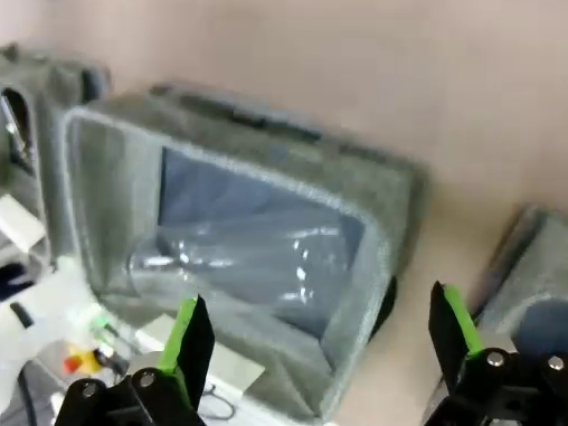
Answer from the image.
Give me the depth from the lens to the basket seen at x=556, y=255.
212 millimetres

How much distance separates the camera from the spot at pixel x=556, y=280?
183 millimetres

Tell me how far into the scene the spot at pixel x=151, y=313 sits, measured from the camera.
417 millimetres

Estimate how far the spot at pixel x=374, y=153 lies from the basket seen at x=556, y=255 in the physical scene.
160 millimetres

